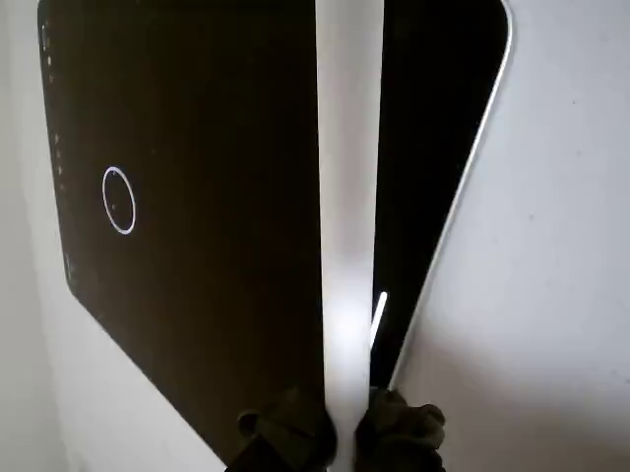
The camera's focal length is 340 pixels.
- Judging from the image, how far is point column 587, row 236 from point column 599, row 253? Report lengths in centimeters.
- The estimated distance from point column 599, row 253 to point column 587, row 236 is 0.4 cm.
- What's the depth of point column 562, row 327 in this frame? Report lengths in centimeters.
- Measured from the camera, point column 562, row 327 is 7.2 cm away.
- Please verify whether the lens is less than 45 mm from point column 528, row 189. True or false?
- false
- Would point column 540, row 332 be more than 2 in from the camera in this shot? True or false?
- true
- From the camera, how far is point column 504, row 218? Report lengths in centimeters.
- Point column 504, row 218 is at a depth of 7.5 cm.
